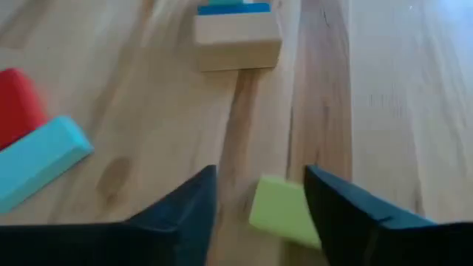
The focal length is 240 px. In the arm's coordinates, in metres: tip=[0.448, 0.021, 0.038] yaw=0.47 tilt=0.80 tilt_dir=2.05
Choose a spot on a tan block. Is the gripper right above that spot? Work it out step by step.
Tan block: at (238, 41)
Going straight down, the gripper lands at: (260, 189)
Error right in the image ≈ -0.014 m
Error up in the image ≈ 0.099 m
Image right, in the arm's axes = (cos(yaw), sin(yaw)) = (cos(0.47), sin(0.47)) = (0.892, 0.453)
Image up, in the arm's axes = (-sin(yaw), cos(yaw)) = (-0.453, 0.892)
Move = error right · image right + error up · image up = -0.014 · (0.892, 0.453) + 0.099 · (-0.453, 0.892) = (-0.057, 0.082) m
New position = tip + move = (0.448, 0.021) + (-0.057, 0.082) = (0.391, 0.103) m
Length of the move = √((-0.057)² + 0.082²) = 0.100 m
Lined up (within 0.02 m)? 0.100 ≥ 0.02, so no
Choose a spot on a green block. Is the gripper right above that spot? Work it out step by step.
Green block: at (281, 211)
Going straight down, the gripper lands at: (260, 189)
Error right in the image ≈ 0.012 m
Error up in the image ≈ -0.012 m
Image right, in the arm's axes = (cos(yaw), sin(yaw)) = (cos(0.47), sin(0.47)) = (0.892, 0.453)
Image up, in the arm's axes = (-sin(yaw), cos(yaw)) = (-0.453, 0.892)
Move = error right · image right + error up · image up = 0.012 · (0.892, 0.453) + (-0.012) · (-0.453, 0.892) = (0.016, -0.005) m
New position = tip + move = (0.448, 0.021) + (0.016, -0.005) = (0.464, 0.016) m
Length of the move = √(0.016² + (-0.005)²) = 0.017 m
Lined up (within 0.02 m)? 0.017 < 0.02, so yes
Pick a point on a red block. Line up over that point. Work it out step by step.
Red block: at (15, 103)
Going straight down, the gripper lands at: (260, 189)
Error right in the image ≈ -0.162 m
Error up in the image ≈ 0.054 m
Image right, in the arm's axes = (cos(yaw), sin(yaw)) = (cos(0.47), sin(0.47)) = (0.892, 0.453)
Image up, in the arm's axes = (-sin(yaw), cos(yaw)) = (-0.453, 0.892)
Move = error right · image right + error up · image up = -0.162 · (0.892, 0.453) + 0.054 · (-0.453, 0.892) = (-0.169, -0.025) m
New position = tip + move = (0.448, 0.021) + (-0.169, -0.025) = (0.279, -0.004) m
Length of the move = √((-0.169)² + (-0.025)²) = 0.171 m
Lined up before moving (within 0.02 m)? 0.171 ≥ 0.02, so no
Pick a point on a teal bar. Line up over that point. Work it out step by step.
Teal bar: at (41, 159)
Going straight down, the gripper lands at: (260, 189)
Error right in the image ≈ -0.131 m
Error up in the image ≈ 0.016 m
Image right, in the arm's axes = (cos(yaw), sin(yaw)) = (cos(0.47), sin(0.47)) = (0.892, 0.453)
Image up, in the arm's axes = (-sin(yaw), cos(yaw)) = (-0.453, 0.892)
Move = error right · image right + error up · image up = -0.131 · (0.892, 0.453) + 0.016 · (-0.453, 0.892) = (-0.124, -0.045) m
New position = tip + move = (0.448, 0.021) + (-0.124, -0.045) = (0.324, -0.024) m
Length of the move = √((-0.124)² + (-0.045)²) = 0.132 m
Lined up before moving (within 0.02 m)? 0.132 ≥ 0.02, so no
